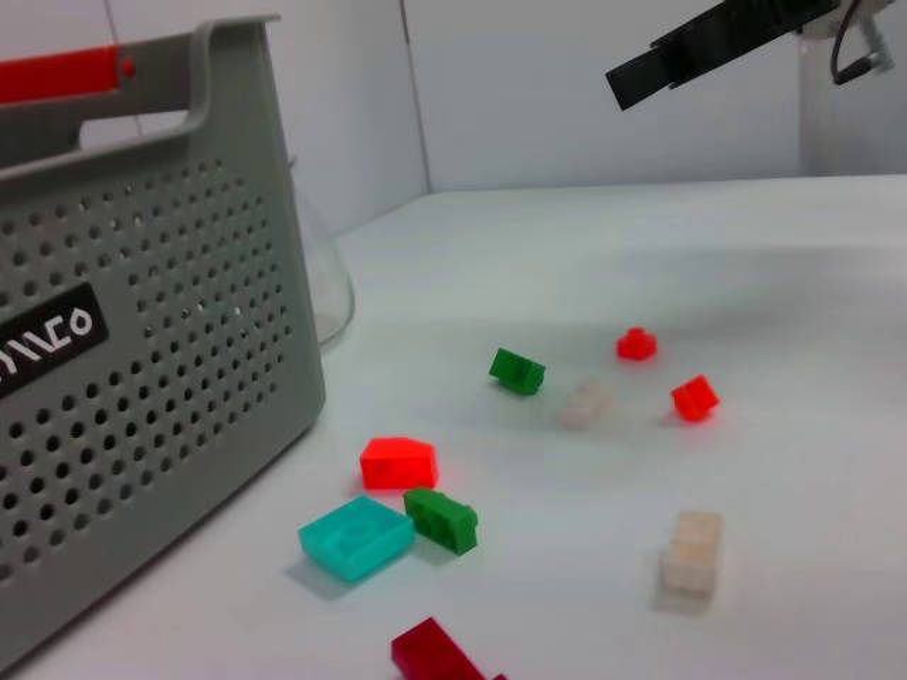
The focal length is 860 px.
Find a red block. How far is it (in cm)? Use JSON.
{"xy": [394, 461], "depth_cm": 37.0}
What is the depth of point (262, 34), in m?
0.38
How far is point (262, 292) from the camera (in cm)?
38.9
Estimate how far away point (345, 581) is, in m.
0.32
